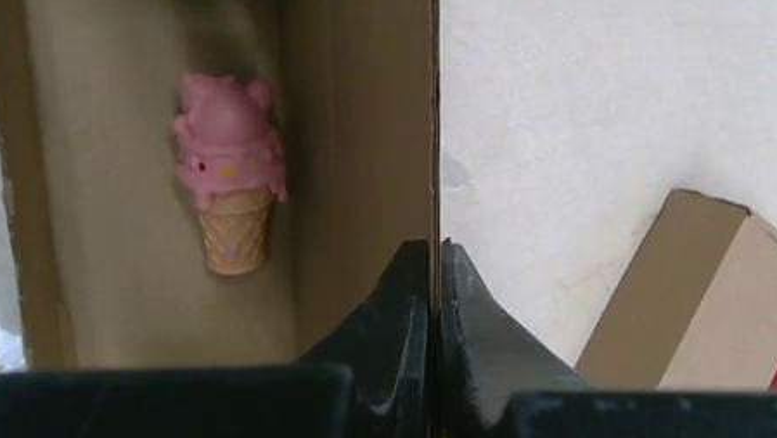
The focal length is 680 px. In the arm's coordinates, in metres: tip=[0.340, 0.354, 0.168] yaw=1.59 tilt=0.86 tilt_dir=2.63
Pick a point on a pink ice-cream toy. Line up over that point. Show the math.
Pink ice-cream toy: pixel (229, 144)
Where the gripper would land: (358, 205)
Offset right in the picture ≈ -0.016 m
Offset up in the picture ≈ 0.008 m
Picture right, in the arm's axes = (cos(yaw), sin(yaw)) = (cos(1.59), sin(1.59)) = (-0.019, 1.000)
Picture up, in the arm's axes = (-sin(yaw), cos(yaw)) = (-1.000, -0.019)
Move = offset right × picture right + offset up × picture up = -0.016 × (-0.019, 1.000) + 0.008 × (-1.000, -0.019) = (-0.008, -0.016) m
Goal = tip + move = (0.340, 0.354) + (-0.008, -0.016) = (0.332, 0.338) m
Length of the move = √((-0.008)² + (-0.016)²) = 0.018 m
Lined up before moving (within 0.02 m)? 0.018 < 0.02, so yes
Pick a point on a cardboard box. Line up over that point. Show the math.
Cardboard box: pixel (706, 309)
Where the gripper would land: (358, 205)
Offset right in the picture ≈ 0.222 m
Offset up in the picture ≈ -0.095 m
Picture right, in the arm's axes = (cos(yaw), sin(yaw)) = (cos(1.59), sin(1.59)) = (-0.019, 1.000)
Picture up, in the arm's axes = (-sin(yaw), cos(yaw)) = (-1.000, -0.019)
Move = offset right × picture right + offset up × picture up = 0.222 × (-0.019, 1.000) + (-0.095) × (-1.000, -0.019) = (0.091, 0.224) m
Goal = tip + move = (0.340, 0.354) + (0.091, 0.224) = (0.431, 0.578) m
Length of the move = √(0.091² + 0.224²) = 0.242 m
Lined up before moving (within 0.02 m)? 0.242 ≥ 0.02, so no
